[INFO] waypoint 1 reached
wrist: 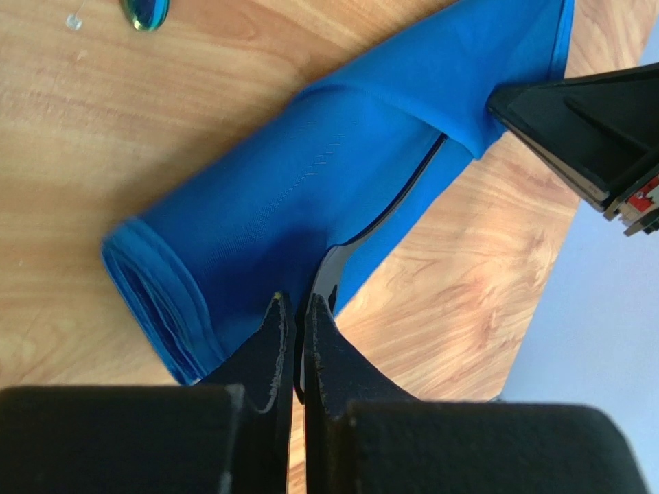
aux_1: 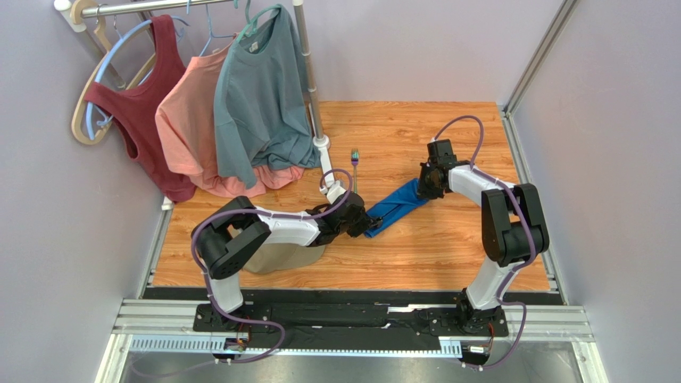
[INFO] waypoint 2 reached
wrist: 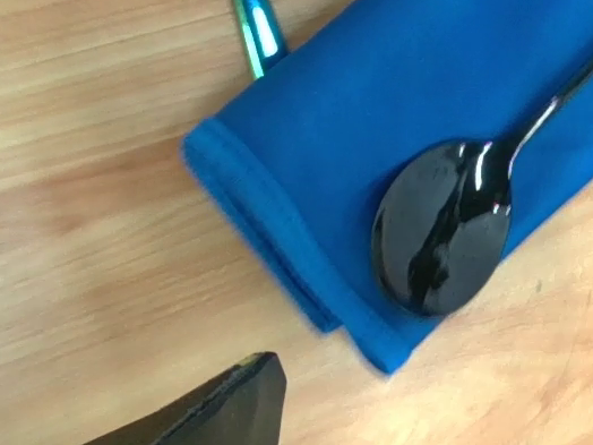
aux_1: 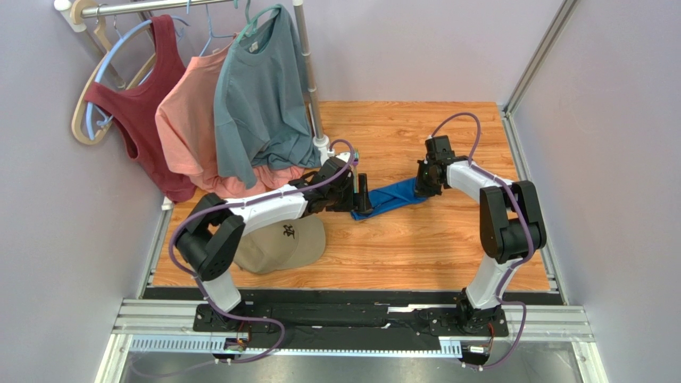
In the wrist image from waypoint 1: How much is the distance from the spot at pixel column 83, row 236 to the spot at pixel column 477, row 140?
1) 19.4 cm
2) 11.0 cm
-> 1
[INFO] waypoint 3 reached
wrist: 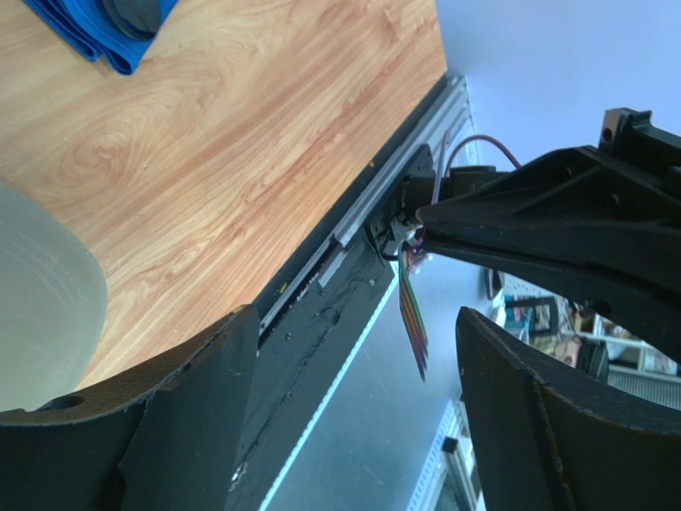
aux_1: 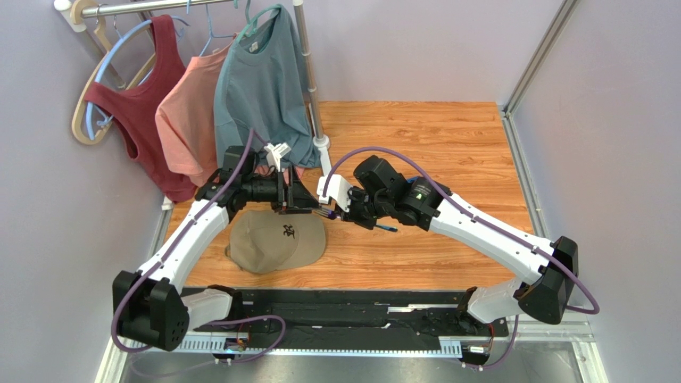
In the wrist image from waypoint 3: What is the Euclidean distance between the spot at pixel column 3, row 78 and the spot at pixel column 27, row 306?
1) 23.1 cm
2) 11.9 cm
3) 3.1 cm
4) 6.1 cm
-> 2
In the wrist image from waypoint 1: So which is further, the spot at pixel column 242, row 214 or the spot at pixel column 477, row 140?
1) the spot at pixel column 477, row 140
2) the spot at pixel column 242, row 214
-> 1
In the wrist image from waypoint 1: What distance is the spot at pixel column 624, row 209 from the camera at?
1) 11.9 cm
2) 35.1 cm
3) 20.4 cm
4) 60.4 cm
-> 3
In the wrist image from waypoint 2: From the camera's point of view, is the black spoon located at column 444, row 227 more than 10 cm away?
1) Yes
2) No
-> 1
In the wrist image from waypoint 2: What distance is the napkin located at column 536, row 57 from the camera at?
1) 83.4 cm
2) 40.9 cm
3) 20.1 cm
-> 3
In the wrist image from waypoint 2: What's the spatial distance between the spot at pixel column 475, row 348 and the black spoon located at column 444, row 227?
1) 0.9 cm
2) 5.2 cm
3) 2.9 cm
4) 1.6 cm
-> 2
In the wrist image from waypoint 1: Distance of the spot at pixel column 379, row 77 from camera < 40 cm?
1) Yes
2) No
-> 1
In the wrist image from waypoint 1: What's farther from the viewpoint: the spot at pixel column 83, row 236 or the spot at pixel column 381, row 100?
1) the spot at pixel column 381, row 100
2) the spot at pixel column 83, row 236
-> 1
